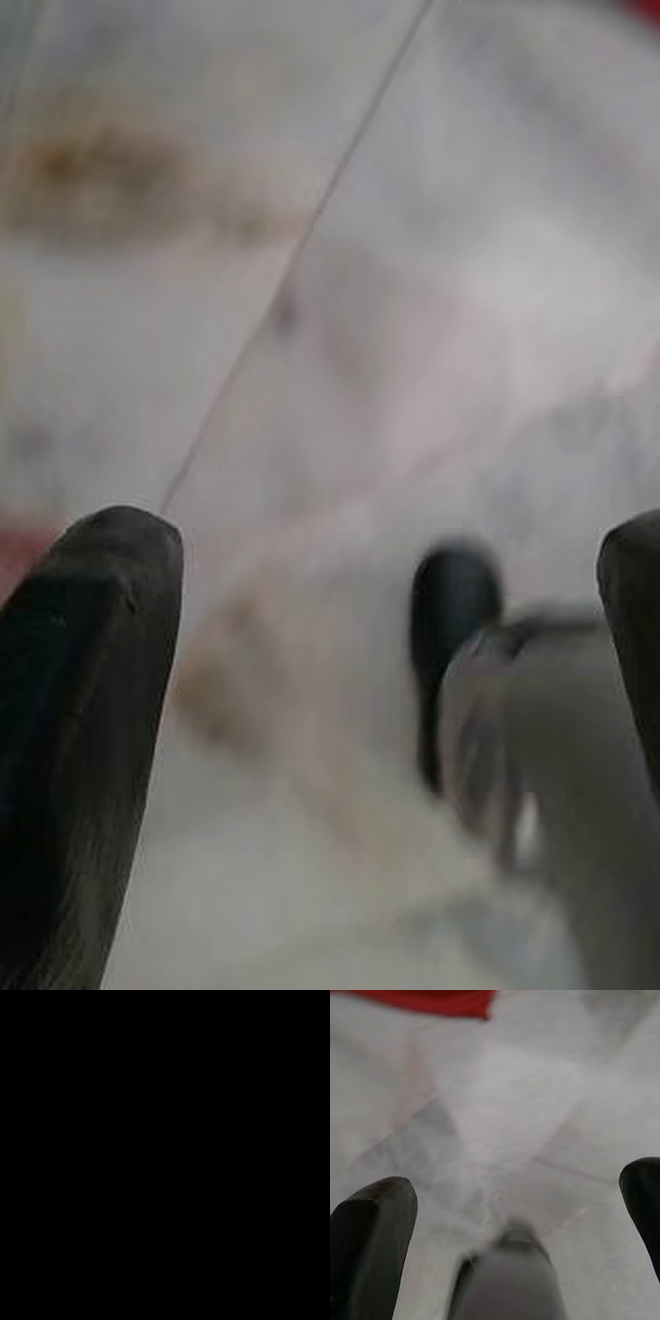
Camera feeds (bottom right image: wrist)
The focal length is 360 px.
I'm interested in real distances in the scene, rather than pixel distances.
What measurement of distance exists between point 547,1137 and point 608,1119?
104 millimetres

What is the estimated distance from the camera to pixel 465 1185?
63.7 centimetres

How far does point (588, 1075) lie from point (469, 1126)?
21.8cm

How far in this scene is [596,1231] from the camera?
0.618 metres

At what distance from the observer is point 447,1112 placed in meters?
0.642

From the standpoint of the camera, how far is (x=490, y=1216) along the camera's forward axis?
633 mm

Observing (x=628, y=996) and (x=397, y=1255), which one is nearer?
(x=397, y=1255)

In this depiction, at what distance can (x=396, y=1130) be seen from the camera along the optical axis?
2.145 feet

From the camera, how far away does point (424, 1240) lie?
64.2cm

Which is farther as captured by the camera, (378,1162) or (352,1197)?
(378,1162)

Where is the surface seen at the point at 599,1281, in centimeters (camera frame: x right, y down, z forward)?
(17.3, 21.1, 61.7)

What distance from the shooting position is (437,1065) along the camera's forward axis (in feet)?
2.128

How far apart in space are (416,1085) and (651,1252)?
0.606 meters

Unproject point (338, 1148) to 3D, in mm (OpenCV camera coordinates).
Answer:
(-310, -12, 688)

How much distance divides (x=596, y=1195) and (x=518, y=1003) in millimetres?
357

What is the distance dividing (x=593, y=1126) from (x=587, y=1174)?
0.266 feet

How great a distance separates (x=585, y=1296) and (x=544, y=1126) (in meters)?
0.295

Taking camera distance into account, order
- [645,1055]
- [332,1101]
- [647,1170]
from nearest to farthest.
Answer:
[647,1170]
[645,1055]
[332,1101]

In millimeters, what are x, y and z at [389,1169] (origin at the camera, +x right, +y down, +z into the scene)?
(-196, 26, 652)

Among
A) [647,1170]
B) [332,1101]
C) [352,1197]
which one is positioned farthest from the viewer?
[332,1101]

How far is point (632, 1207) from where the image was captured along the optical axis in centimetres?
10.4

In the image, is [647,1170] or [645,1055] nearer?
[647,1170]

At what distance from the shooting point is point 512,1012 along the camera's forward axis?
64.4 centimetres
